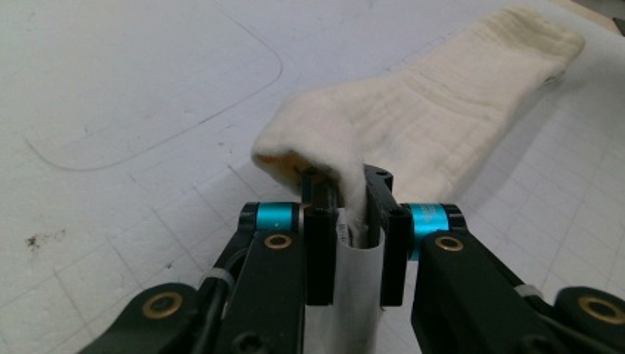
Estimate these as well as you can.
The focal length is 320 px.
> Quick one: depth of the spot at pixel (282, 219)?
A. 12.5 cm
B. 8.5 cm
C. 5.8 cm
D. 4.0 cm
B
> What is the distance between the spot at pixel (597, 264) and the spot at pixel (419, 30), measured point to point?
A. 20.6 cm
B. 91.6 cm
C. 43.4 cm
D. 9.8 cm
A
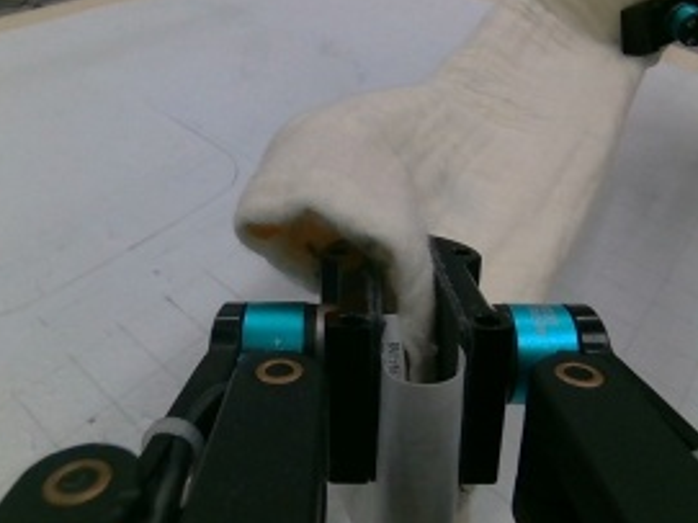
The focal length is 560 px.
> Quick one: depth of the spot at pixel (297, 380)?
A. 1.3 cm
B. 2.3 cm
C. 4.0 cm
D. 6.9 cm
D
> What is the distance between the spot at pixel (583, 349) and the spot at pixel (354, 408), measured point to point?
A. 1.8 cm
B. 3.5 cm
B
